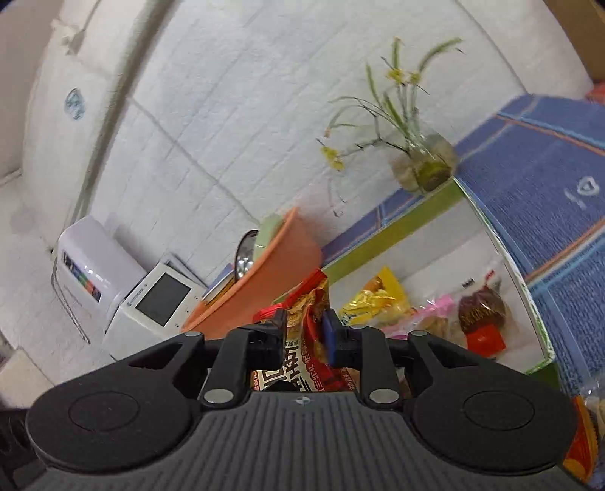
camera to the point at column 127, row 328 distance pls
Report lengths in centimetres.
63.2 cm
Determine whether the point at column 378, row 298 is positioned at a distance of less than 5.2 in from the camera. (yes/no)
no
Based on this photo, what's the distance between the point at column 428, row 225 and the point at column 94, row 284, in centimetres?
80.5 cm
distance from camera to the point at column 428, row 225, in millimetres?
263 mm
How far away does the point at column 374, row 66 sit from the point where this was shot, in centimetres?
43.4 cm
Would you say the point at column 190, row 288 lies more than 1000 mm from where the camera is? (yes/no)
no
